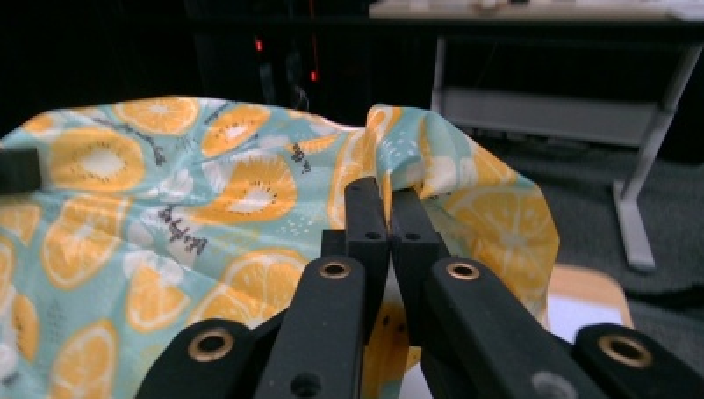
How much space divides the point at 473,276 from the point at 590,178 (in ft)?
6.004

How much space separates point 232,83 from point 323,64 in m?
0.514

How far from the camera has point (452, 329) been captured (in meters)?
0.063

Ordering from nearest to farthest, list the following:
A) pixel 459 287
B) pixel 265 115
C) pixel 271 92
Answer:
pixel 459 287
pixel 265 115
pixel 271 92

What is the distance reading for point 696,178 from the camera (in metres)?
1.567

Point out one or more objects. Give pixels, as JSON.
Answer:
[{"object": "cloth", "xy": [148, 215]}]

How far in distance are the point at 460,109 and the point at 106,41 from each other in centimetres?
132.4

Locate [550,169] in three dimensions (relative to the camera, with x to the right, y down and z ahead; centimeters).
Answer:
(87.2, -13.2, 169.1)

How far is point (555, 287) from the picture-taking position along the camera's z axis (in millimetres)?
351

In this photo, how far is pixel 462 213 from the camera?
0.408ft

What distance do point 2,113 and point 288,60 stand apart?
109.7cm

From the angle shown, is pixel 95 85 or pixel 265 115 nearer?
pixel 265 115

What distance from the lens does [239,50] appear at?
1404 mm

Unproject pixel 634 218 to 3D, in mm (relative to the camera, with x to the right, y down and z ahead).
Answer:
(985, 67, 1342)

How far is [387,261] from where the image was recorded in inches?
3.17

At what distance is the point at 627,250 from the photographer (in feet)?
4.034

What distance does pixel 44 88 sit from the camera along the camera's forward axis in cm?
118.7

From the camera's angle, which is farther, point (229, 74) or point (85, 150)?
point (229, 74)
